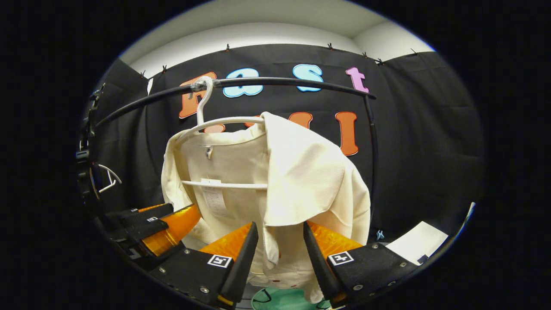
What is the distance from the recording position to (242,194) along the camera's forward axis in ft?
0.64

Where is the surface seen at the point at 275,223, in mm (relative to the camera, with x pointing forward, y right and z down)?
(90, -1, 54)

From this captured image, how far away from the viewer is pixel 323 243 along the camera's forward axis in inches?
3.27

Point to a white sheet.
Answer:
(417, 241)

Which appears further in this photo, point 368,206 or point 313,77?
point 313,77

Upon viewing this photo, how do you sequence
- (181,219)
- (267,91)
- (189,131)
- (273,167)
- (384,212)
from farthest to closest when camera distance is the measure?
(384,212) > (267,91) > (189,131) > (181,219) > (273,167)

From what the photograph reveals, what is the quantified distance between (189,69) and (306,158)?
115.2 centimetres

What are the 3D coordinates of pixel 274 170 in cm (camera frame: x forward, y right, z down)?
(10.7, -0.2, 1.1)

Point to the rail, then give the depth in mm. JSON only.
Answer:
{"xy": [279, 80], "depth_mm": 213}

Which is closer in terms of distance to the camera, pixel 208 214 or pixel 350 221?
pixel 350 221

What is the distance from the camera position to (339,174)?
114mm

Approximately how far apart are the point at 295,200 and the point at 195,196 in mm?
227

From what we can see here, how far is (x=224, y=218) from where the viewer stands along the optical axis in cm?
22.2

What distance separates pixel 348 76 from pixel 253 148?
1.06 m

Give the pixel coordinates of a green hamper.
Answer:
[284,299]

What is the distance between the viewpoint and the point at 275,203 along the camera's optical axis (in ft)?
0.32

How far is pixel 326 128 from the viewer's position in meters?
0.79

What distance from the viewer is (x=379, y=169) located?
86.3cm

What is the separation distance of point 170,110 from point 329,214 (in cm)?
107.6

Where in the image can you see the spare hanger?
(107, 176)

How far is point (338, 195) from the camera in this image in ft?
0.39
